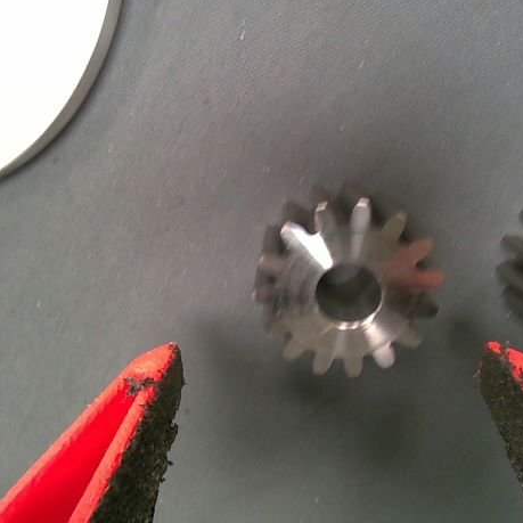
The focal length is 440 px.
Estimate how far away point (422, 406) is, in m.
0.14
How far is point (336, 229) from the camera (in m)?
0.09
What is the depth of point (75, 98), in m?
0.10
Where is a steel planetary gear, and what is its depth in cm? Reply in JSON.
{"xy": [342, 284], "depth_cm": 11.3}
